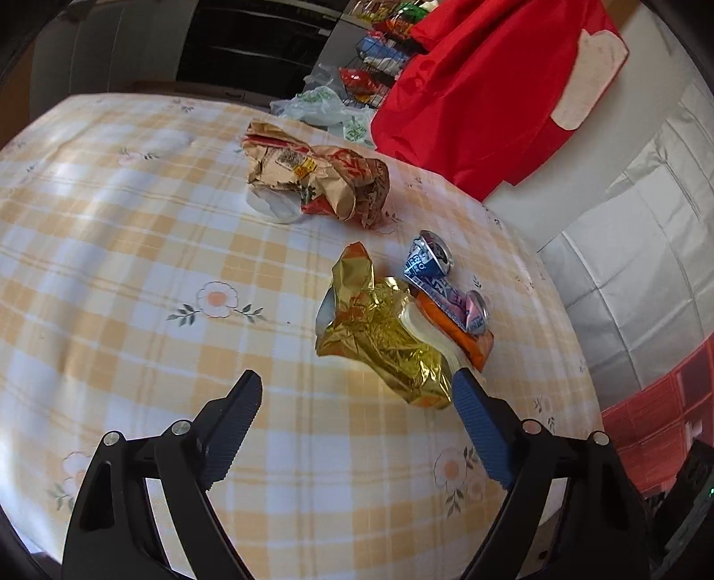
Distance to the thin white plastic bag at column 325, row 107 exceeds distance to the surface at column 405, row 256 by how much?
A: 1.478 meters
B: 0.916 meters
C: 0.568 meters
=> C: 0.568 meters
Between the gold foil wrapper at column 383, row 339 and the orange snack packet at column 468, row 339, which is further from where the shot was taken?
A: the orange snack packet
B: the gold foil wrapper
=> A: the orange snack packet
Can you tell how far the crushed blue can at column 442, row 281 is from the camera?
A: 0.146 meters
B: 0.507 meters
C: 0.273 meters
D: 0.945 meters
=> C: 0.273 meters
